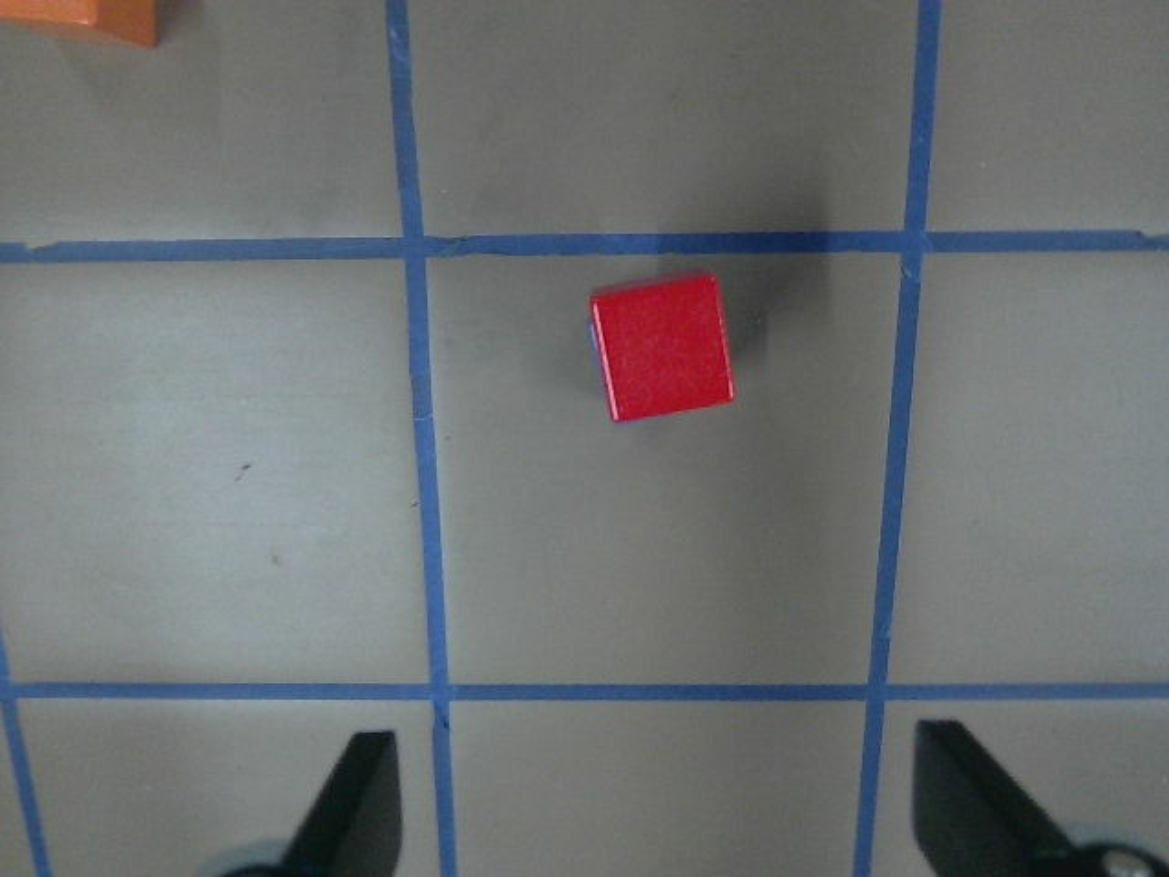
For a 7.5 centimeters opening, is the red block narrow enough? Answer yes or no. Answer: Yes
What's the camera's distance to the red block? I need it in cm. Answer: 37
